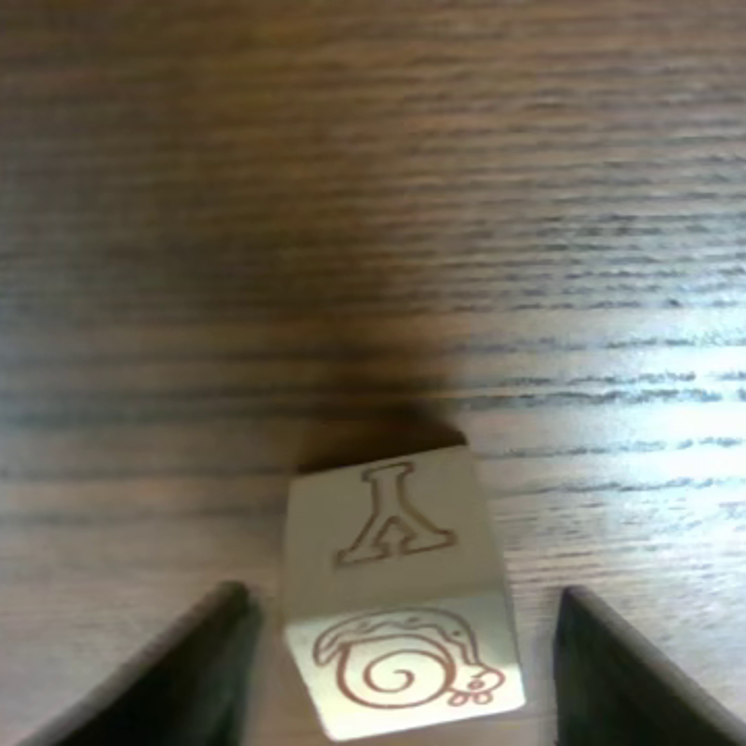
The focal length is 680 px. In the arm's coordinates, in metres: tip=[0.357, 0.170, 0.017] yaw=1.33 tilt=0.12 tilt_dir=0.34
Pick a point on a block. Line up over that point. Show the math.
Block: at (396, 597)
Where the gripper would land: (396, 617)
Offset right in the picture ≈ 0.000 m
Offset up in the picture ≈ 0.008 m
Picture right, in the arm's axes = (cos(yaw), sin(yaw)) = (cos(1.33), sin(1.33)) = (0.238, 0.971)
Picture up, in the arm's axes = (-sin(yaw), cos(yaw)) = (-0.971, 0.238)
Move = offset right * picture right + offset up * picture up = 0.000 * (0.238, 0.971) + 0.008 * (-0.971, 0.238) = (-0.008, 0.002) m
Target = tip + move = (0.357, 0.170) + (-0.008, 0.002) = (0.349, 0.172) m
Length of the move = sqrt((-0.008)^2 + 0.002^2) = 0.008 m
Already lined up (within 0.02 m)? 0.008 < 0.02, so yes
